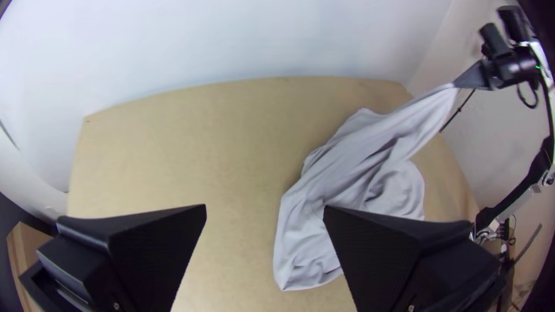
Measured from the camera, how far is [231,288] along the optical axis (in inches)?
10.15

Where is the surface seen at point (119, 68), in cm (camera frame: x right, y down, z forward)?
(-34.7, -21.6, 34.8)

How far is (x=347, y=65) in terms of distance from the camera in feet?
2.12

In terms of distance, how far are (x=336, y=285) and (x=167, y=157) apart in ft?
1.30

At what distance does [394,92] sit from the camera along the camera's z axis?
0.67 metres

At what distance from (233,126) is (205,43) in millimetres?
220

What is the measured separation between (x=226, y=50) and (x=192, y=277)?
0.50m

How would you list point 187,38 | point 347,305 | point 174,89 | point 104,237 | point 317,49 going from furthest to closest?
point 317,49 > point 174,89 > point 187,38 > point 347,305 > point 104,237

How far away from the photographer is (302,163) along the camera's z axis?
0.40 meters

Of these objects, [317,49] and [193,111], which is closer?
[193,111]

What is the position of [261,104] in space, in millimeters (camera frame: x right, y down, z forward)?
(-9, -134, 483)

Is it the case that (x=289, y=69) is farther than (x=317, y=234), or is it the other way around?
(x=289, y=69)

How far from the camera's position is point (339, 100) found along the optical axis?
548mm

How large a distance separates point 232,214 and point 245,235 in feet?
0.14

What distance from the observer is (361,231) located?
70 millimetres

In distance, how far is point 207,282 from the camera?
10.10 inches

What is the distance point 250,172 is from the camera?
376 millimetres

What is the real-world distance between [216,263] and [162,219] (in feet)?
0.85

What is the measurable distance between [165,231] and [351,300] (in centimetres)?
35.1

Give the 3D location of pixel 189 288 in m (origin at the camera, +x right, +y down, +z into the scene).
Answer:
(-0.117, 0.202, 0.245)

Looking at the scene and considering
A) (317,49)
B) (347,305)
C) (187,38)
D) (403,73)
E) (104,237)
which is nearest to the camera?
(104,237)

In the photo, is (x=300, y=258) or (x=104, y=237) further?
(x=300, y=258)

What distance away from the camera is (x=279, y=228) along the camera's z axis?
1.036 feet
